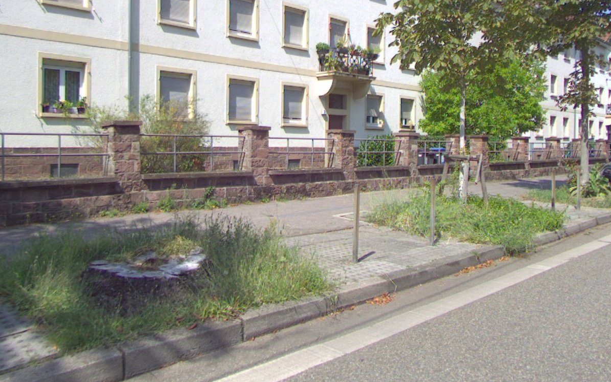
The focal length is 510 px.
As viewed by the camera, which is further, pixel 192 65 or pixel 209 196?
pixel 192 65

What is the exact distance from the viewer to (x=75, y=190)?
803cm

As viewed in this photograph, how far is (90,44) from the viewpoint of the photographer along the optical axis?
45.2ft

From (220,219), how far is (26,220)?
9.62 ft

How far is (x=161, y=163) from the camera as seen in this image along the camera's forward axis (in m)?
10.1

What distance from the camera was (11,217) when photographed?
7276 millimetres

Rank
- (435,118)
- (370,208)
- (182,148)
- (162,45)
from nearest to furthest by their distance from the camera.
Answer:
1. (370,208)
2. (182,148)
3. (162,45)
4. (435,118)

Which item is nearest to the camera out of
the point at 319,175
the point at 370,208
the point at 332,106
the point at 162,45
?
the point at 370,208

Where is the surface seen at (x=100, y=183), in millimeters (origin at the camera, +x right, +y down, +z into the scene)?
(-3464, -112, 8340)

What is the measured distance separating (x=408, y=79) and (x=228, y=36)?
11.3m

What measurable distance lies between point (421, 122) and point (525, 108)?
4715 mm

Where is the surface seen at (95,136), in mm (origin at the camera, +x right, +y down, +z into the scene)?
(-4116, -1008, 9565)

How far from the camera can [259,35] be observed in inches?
722

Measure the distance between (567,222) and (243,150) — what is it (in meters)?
6.20

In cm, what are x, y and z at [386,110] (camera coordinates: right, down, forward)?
(378, -368, 2426)

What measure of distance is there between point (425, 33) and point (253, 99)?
10.8 metres

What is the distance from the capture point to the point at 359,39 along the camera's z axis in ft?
73.8

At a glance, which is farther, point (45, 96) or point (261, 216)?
point (45, 96)

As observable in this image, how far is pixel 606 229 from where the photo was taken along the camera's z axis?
969 centimetres

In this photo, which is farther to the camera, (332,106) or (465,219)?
(332,106)

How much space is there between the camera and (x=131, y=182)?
8.76m

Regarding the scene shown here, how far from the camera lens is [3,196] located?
7.24 meters

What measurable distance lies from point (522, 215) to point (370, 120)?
16200 millimetres
